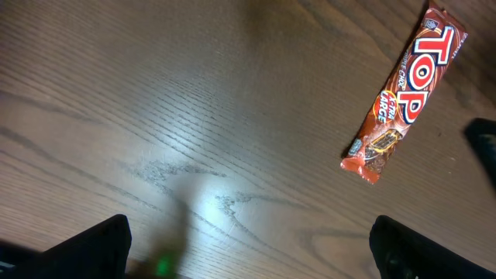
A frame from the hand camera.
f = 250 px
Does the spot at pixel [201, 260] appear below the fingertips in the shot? Yes.
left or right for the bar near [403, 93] Right.
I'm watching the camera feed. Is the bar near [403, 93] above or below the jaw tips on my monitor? Above.
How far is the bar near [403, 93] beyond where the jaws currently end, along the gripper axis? About 169 mm.
